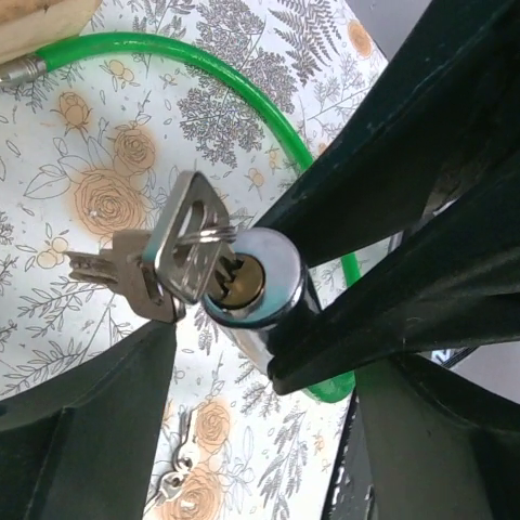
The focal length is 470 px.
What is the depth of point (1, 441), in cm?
5.3
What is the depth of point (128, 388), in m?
0.099
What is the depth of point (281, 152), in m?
0.372
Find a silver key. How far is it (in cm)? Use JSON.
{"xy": [193, 213], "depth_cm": 8.0}
